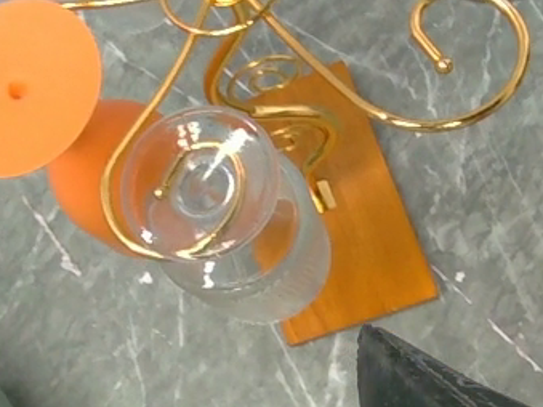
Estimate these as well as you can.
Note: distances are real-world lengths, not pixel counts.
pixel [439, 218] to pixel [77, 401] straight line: 34.1 cm.
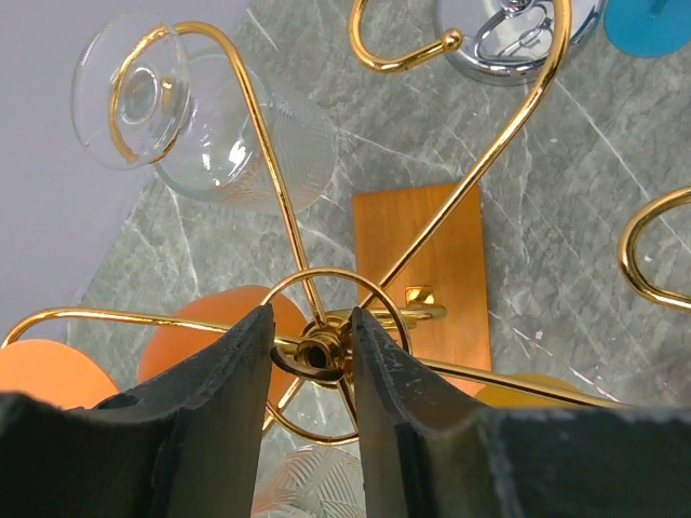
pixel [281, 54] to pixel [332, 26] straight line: 6.2 cm.
